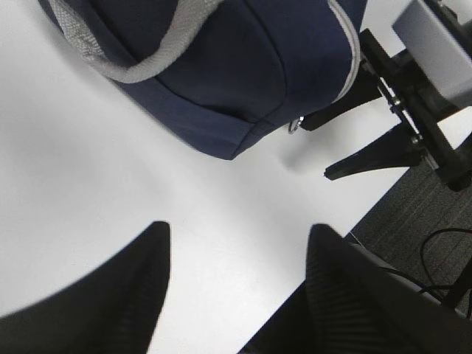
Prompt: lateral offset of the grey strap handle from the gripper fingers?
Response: 10.8 centimetres left

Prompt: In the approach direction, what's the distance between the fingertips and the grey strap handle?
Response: 15.6 centimetres

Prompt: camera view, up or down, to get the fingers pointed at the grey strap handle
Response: Up

